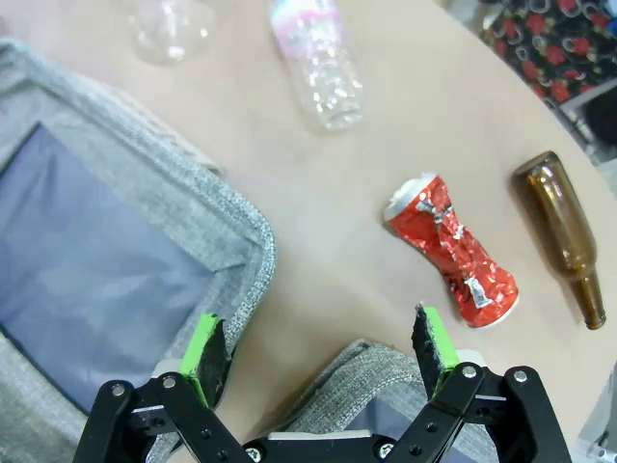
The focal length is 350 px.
### Estimate the distance from the camera to the pink label at (305, 27). [millimetres] Leave out the unit.
241

### Estimate the distance from the camera to the crushed shiny red can at (452, 251). [millimetres] Leave out the unit.
238

### Estimate the distance from the camera to the spot at pixel (66, 68). [millimetres] Leave out the unit.
251

